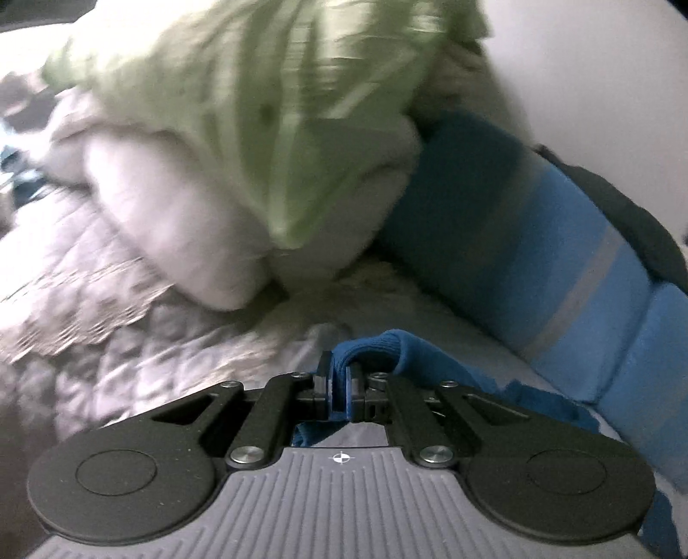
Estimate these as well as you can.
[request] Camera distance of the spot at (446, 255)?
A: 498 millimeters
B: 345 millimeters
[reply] A
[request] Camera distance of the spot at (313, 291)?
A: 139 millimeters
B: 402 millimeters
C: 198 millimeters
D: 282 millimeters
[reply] B
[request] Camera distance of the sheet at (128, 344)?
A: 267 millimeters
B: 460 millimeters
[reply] A
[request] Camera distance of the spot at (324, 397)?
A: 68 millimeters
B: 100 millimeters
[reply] B
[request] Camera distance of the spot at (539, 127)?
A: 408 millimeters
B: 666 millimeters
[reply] B
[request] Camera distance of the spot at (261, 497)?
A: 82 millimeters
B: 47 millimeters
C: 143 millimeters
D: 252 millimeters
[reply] B
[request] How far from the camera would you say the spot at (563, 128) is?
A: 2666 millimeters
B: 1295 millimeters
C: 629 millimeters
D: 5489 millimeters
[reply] C
